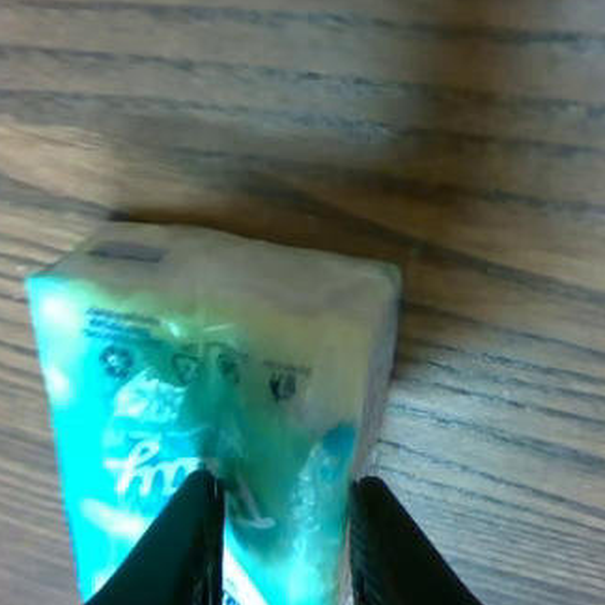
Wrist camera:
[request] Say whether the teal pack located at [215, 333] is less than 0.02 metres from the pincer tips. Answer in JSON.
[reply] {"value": false}
